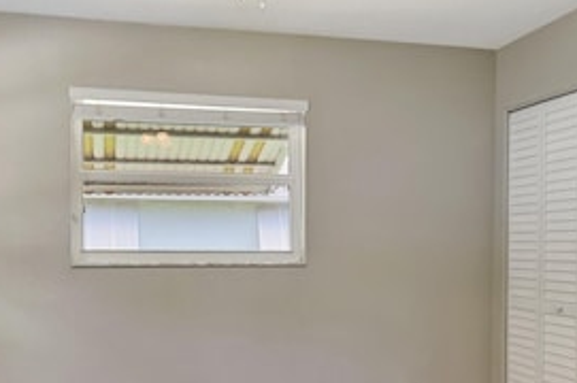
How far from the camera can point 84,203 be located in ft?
10.8

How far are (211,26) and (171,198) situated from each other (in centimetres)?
100

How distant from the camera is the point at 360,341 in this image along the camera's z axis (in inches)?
143

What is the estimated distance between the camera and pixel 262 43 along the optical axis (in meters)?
3.69

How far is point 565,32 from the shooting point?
3536 mm

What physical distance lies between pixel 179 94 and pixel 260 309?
1316 millimetres

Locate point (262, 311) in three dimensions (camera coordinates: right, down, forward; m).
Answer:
(-0.16, 0.72, 3.50)

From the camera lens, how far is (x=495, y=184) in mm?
4007

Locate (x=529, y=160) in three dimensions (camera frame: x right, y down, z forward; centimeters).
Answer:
(141, -16, 377)

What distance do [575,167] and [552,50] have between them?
688 millimetres

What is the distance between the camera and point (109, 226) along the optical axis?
3.35m

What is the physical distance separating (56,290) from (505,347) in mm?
2740

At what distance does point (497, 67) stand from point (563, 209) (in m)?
1.10

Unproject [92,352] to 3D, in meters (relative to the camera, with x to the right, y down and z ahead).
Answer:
(-1.09, 0.90, 3.18)

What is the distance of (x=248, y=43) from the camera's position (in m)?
3.66

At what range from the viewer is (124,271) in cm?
330

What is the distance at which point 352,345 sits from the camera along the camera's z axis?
11.9ft

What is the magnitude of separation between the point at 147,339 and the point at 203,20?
180 cm
